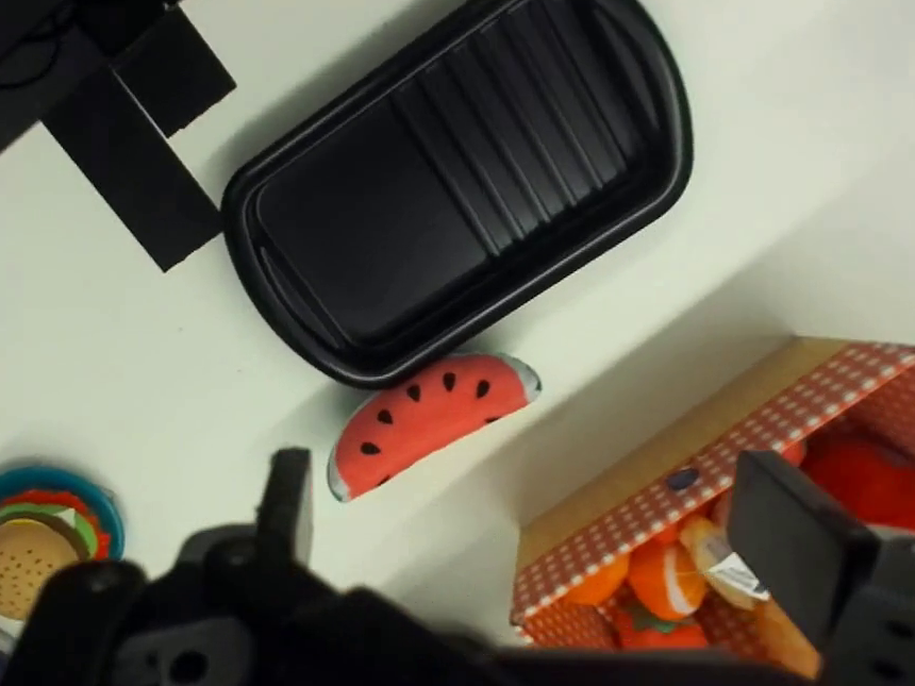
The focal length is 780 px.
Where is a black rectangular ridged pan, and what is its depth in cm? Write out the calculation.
Location: (494, 159)
Edges: (260, 311), (664, 42)
Span in pixels = √((664 - 260)² + (311 - 42)²) = 485 px
Physical span ≈ 25.6 cm
Distance from the camera = focal length × physical span / span in pixels = 780 × 25.6 / 485 = 41.2 cm
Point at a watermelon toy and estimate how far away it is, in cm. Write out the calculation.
Location: (475, 387)
Edges: (328, 467), (520, 362)
Span in pixels = √((520 - 328)² + (467 - 362)²) = 219 px
Physical span ≈ 12.6 cm
Distance from the camera = focal length × physical span / span in pixels = 780 × 12.6 / 219 = 44.9 cm
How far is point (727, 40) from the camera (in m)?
0.43
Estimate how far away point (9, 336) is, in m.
0.48
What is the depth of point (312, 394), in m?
0.50
